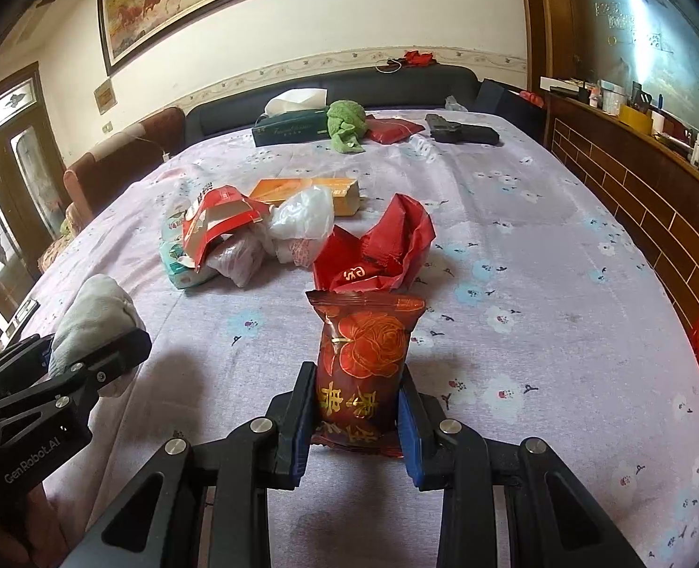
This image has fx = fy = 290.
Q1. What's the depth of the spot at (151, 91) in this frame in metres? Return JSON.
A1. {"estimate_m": 1.472}

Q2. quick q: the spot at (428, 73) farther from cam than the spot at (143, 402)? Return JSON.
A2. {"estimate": true}

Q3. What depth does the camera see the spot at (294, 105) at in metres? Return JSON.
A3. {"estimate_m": 0.464}

